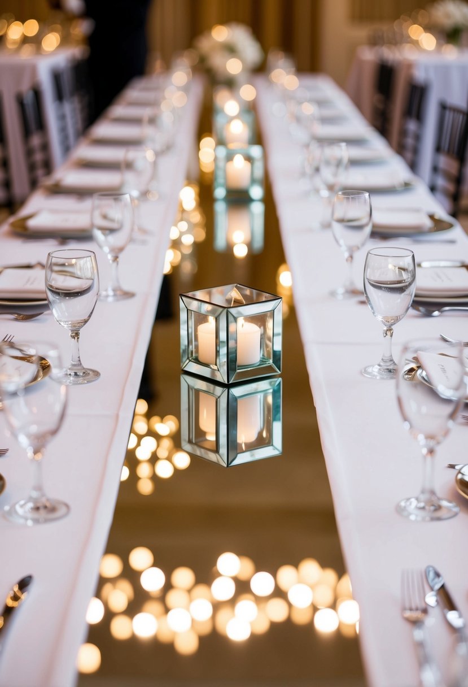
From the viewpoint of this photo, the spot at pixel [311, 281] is 88 inches away.
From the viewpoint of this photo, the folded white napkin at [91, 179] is 122 inches away.
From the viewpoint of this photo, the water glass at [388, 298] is 69 inches away.
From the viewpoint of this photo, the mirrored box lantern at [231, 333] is 68 inches away.
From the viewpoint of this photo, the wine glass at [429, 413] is 54 inches away.
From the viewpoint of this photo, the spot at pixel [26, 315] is 79 inches away.
